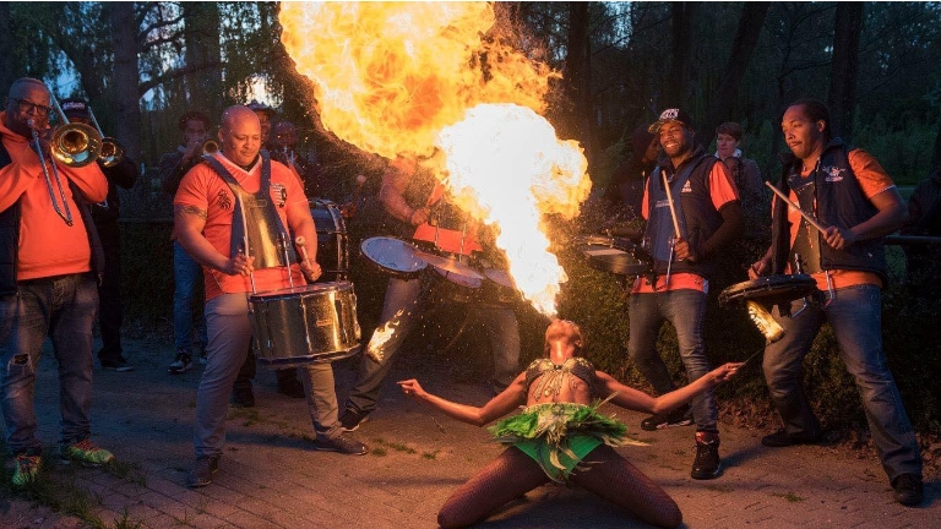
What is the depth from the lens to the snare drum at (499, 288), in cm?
668.4
